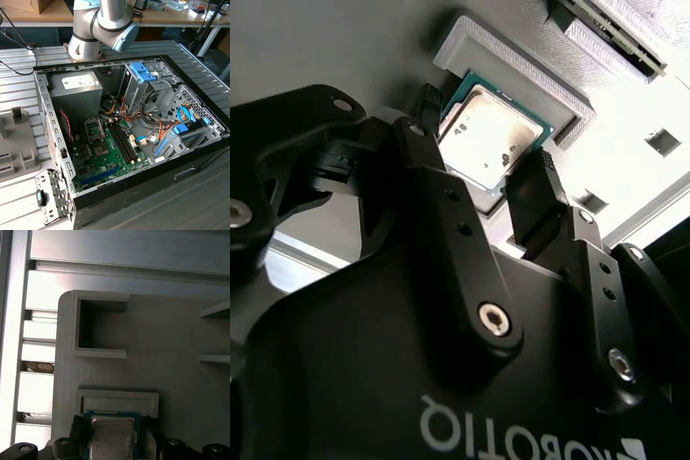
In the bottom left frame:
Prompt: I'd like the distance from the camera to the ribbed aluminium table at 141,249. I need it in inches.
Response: 6.9 in

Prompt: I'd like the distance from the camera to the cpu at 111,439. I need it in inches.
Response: 5.9 in

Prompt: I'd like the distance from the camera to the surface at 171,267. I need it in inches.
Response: 7.0 in

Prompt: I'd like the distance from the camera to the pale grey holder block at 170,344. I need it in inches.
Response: 6.7 in

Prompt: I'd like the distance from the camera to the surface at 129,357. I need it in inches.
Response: 6.5 in

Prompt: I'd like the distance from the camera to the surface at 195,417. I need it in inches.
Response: 6.7 in

